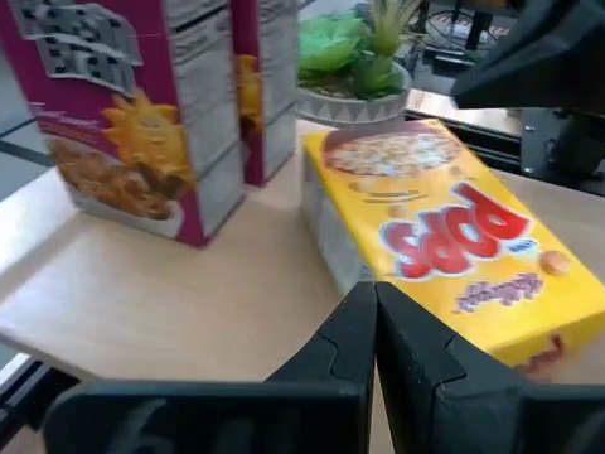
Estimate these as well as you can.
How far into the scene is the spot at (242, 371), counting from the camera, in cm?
15.4 cm.
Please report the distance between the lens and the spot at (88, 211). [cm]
20.7 cm.
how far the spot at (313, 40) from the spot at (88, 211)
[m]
0.253 m.
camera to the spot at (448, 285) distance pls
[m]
0.130 m.
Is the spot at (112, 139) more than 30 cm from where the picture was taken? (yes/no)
No.
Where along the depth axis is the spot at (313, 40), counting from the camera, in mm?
367 mm.
